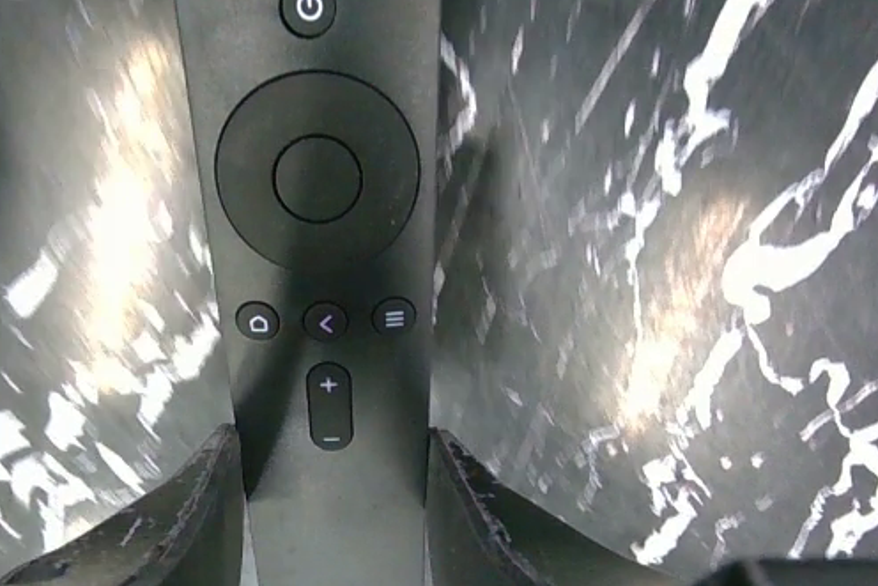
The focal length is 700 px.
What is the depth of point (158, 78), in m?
0.16
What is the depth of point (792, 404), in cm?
18.2
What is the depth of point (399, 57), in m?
0.10
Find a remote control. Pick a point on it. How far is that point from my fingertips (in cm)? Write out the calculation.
Where the fingertips would meet: pixel (340, 450), depth: about 14.9 cm
Remote control: pixel (308, 25), depth: about 10.1 cm
Ahead = object depth - fingertip depth = 10.1 - 14.9 = -4.8 cm
Right of the fingertips: about -0.4 cm
Down from the fingertips: about -6.8 cm
Straight-line distance = sqrt(ahead^2 + right^2 + down^2) = sqrt((-4.8)^2 + (-0.4)^2 + (-6.8)^2) = 8.3 cm
